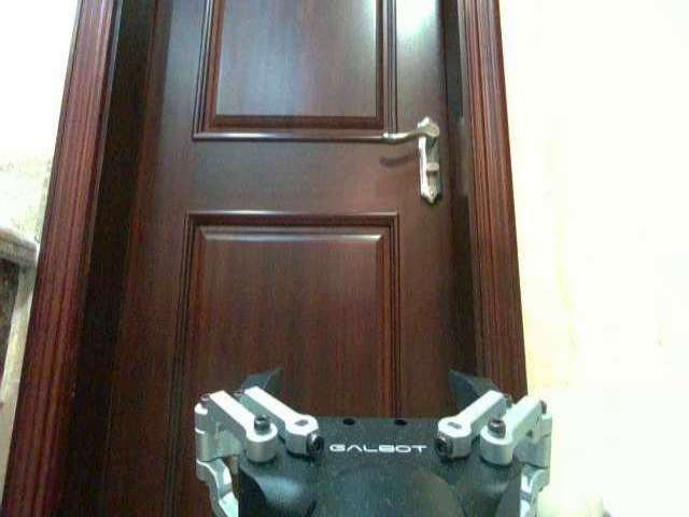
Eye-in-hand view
Query: Checking: how far is point column 463, row 301 from my camera right now?
Result: 66.5 centimeters
Query: What's the camera's distance to point column 222, row 205?
Result: 74.0 centimeters
Query: Give me the range from the camera to point column 215, row 241.
Result: 72.8 centimeters
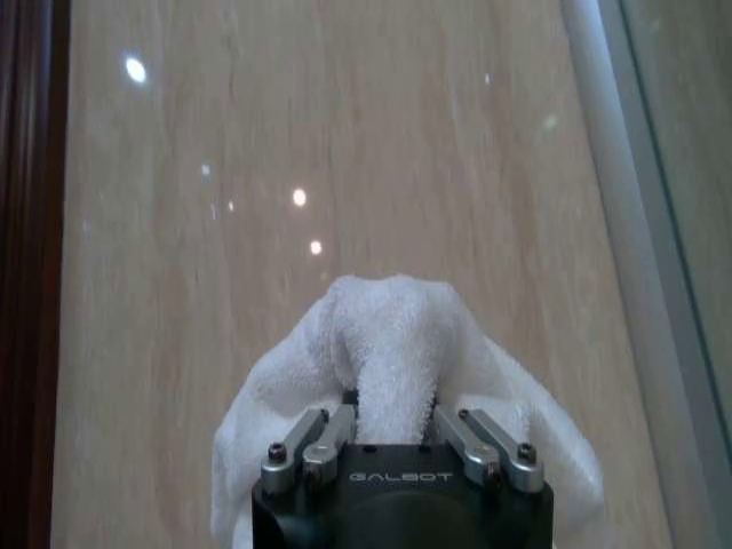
Query: Checking: how far is point column 386, row 437 from my camera right now?
Result: 16.4 centimeters
Query: What's the camera's distance to point column 452, row 458?
Result: 13.6 centimeters
Query: Give me the range from the camera to point column 379, row 387.
Result: 16.9 centimeters
